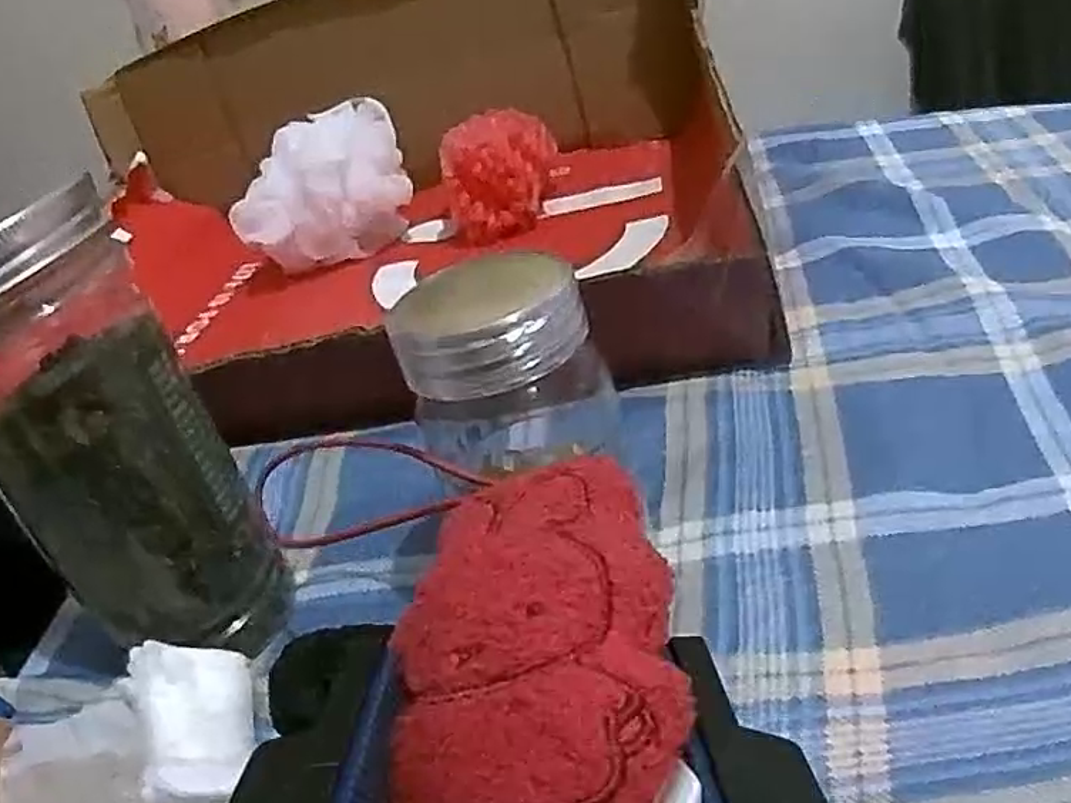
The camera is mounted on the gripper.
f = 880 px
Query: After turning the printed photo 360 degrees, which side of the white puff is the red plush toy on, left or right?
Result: right
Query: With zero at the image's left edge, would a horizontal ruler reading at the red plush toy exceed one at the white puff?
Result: yes
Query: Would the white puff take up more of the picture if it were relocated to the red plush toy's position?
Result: yes
